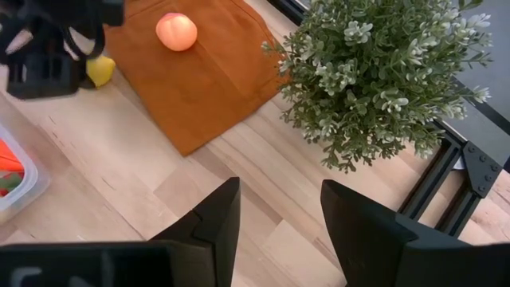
[INFO] the orange cloth at (202,86) or the potted plant at (376,53) closer to end-of-arm tool: The potted plant
